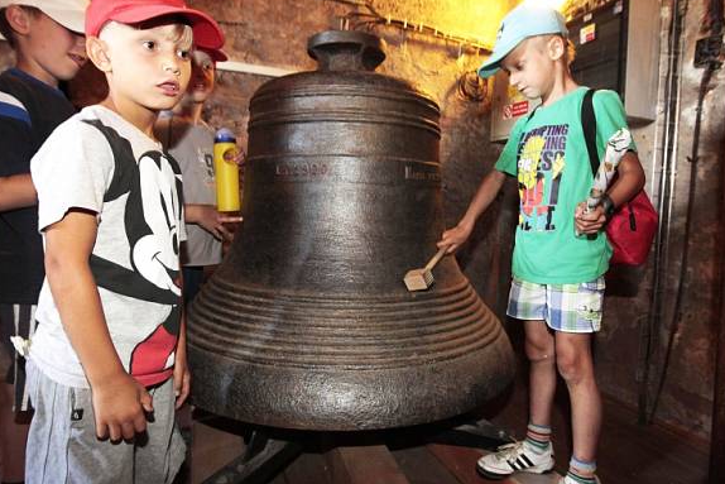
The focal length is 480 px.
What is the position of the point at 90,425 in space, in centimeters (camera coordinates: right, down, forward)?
(-60, 41, 108)

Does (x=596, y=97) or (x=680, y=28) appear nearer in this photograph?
(x=596, y=97)

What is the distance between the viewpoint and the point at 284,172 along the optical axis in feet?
5.33

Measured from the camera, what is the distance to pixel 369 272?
1.55 m

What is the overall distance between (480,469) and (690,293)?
64.1 inches

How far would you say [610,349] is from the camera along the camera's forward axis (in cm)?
288

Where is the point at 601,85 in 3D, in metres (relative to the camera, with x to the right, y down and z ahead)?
(1.33, -0.87, 2.59)

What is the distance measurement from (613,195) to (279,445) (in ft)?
4.53

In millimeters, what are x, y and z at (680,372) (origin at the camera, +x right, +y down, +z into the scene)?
(1712, 699, 2524)

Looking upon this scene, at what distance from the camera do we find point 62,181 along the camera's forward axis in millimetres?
987

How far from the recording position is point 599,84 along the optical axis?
8.52 feet

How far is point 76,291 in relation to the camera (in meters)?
0.98

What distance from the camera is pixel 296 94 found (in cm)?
159

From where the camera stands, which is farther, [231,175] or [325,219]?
[231,175]

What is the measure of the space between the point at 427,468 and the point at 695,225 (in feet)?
6.11

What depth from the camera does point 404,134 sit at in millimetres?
1625

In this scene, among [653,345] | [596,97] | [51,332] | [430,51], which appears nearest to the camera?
[51,332]

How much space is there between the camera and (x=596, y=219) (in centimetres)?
138

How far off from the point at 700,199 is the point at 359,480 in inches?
88.0

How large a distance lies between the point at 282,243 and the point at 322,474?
1.06m

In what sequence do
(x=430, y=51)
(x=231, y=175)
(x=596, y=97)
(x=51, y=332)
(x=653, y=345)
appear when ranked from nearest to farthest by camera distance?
(x=51, y=332)
(x=596, y=97)
(x=231, y=175)
(x=653, y=345)
(x=430, y=51)

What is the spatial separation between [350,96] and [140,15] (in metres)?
0.67

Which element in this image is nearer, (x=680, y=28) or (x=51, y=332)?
(x=51, y=332)
